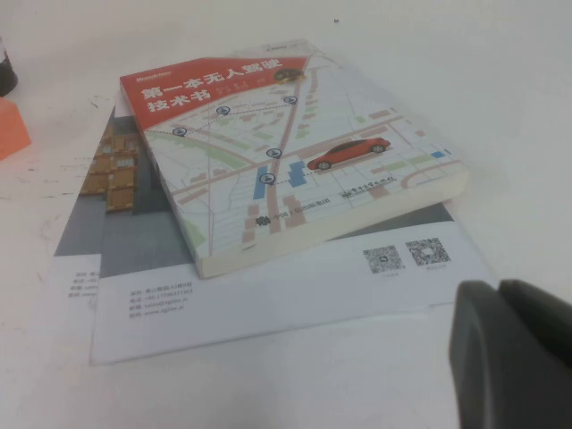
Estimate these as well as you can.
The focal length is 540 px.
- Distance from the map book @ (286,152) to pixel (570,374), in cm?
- The distance from pixel (570,374) to the map book @ (286,152) is 29.9 cm.
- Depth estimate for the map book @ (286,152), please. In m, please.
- The map book @ (286,152) is at a depth of 0.365 m.
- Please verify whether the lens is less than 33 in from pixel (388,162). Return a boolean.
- true
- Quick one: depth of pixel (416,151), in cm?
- The depth of pixel (416,151) is 35.5 cm.
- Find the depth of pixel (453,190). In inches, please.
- Relative to the camera, pixel (453,190) sits at a depth of 13.4 in.
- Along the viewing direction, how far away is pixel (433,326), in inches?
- The z-distance from the camera to pixel (433,326) is 10.7 in.
